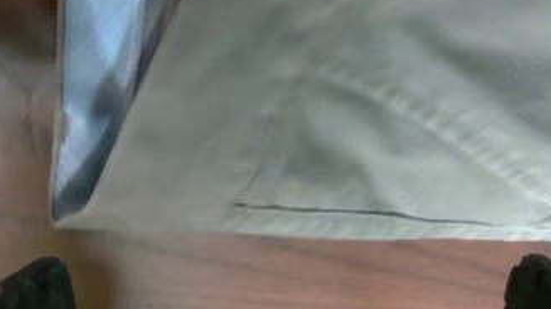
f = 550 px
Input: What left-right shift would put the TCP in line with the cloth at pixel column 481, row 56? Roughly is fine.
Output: About 5 centimeters right, I think.
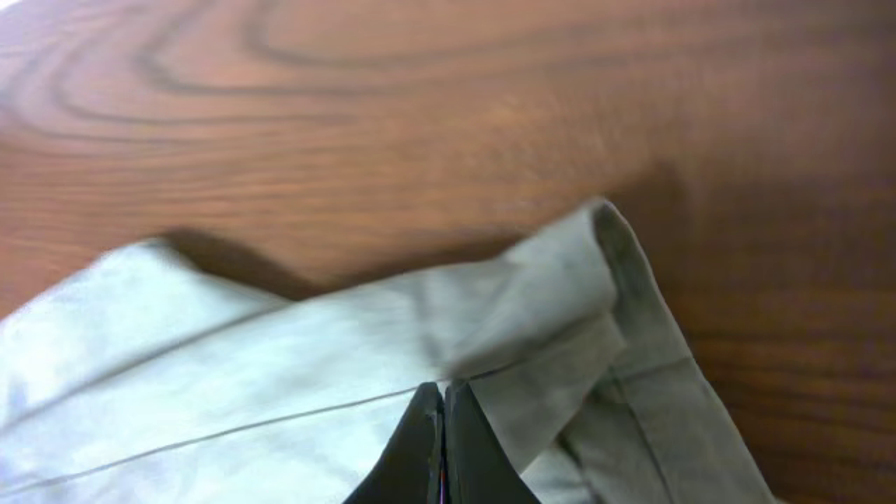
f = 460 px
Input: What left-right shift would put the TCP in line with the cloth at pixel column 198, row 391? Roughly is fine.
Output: About 9 centimeters left, I think.
